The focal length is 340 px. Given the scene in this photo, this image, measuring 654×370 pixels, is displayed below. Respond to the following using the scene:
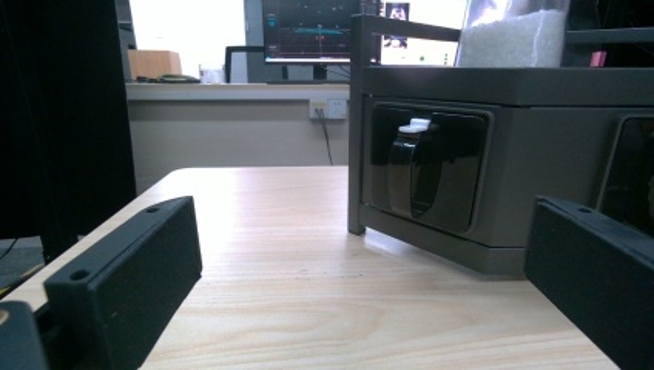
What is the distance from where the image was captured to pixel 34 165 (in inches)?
44.73

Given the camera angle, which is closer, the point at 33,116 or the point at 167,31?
the point at 33,116

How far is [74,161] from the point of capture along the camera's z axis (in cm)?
121.7

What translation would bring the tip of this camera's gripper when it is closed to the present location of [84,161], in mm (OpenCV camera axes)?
(-903, -98, 1110)

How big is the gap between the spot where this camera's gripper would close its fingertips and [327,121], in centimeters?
151.1

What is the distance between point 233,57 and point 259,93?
3.069ft

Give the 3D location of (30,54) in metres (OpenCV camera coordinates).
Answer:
(-0.986, -0.436, 1.107)

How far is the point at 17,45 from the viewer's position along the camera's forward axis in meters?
1.073

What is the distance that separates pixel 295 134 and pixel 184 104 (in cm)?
51.9

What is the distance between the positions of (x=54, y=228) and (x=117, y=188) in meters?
0.247

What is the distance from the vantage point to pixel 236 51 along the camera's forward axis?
7.427 ft

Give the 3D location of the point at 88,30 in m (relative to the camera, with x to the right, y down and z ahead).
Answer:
(-0.814, -0.532, 1.136)

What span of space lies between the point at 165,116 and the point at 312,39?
84.8 centimetres

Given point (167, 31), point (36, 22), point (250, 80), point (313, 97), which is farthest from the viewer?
point (167, 31)

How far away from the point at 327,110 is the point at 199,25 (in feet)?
9.049

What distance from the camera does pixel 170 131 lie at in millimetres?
1543

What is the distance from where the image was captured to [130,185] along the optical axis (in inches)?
50.24

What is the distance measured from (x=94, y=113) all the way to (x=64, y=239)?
480 millimetres

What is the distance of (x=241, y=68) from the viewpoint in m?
2.269

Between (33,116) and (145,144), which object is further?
(145,144)

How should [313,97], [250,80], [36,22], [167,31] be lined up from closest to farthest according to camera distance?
1. [36,22]
2. [313,97]
3. [250,80]
4. [167,31]

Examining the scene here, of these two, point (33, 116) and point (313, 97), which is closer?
point (33, 116)

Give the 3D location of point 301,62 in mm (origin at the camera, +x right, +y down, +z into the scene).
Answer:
(-138, -667, 1813)

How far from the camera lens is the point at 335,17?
5.809 feet

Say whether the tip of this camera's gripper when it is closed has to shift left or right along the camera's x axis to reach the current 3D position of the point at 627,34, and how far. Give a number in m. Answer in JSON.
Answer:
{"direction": "right", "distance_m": 0.291}

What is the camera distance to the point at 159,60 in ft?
11.705
